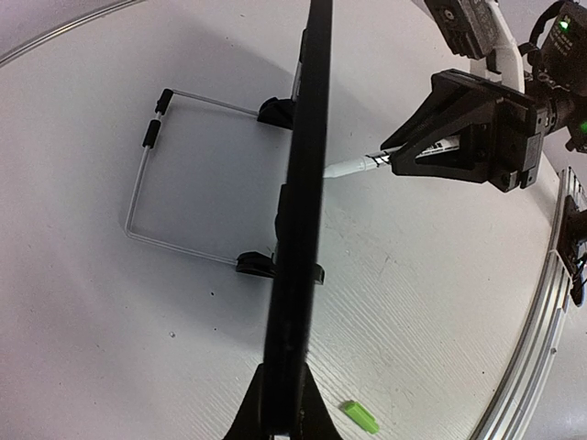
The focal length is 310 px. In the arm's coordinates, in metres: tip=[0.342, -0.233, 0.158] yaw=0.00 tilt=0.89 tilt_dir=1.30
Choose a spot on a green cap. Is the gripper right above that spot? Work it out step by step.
Green cap: at (353, 408)
Going straight down, the gripper lands at: (225, 352)
Error right in the picture ≈ 0.112 m
Error up in the picture ≈ -0.055 m
Picture right, in the arm's axes = (cos(yaw), sin(yaw)) = (cos(0.00), sin(0.00)) = (1.000, 0.000)
Picture up, in the arm's axes = (-sin(yaw), cos(yaw)) = (0.000, 1.000)
Move = error right × picture right + error up × picture up = 0.112 × (1.000, 0.000) + (-0.055) × (0.000, 1.000) = (0.112, -0.055) m
Goal = tip + move = (0.342, -0.233) + (0.112, -0.055) = (0.454, -0.288) m
Distance to move = √(0.112² + (-0.055)²) = 0.125 m
Lined up (within 0.02 m)? 0.125 ≥ 0.02, so no
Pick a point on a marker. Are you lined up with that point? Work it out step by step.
Marker: at (378, 159)
Going straight down, the gripper lands at: (225, 352)
Error right in the picture ≈ 0.073 m
Error up in the picture ≈ 0.116 m
Picture right, in the arm's axes = (cos(yaw), sin(yaw)) = (cos(0.00), sin(0.00)) = (1.000, 0.000)
Picture up, in the arm's axes = (-sin(yaw), cos(yaw)) = (0.000, 1.000)
Move = error right × picture right + error up × picture up = 0.073 × (1.000, 0.000) + 0.116 × (0.000, 1.000) = (0.073, 0.116) m
Goal = tip + move = (0.342, -0.233) + (0.073, 0.116) = (0.415, -0.117) m
Distance to move = √(0.073² + 0.116²) = 0.137 m
Lined up (within 0.02 m)? 0.137 ≥ 0.02, so no
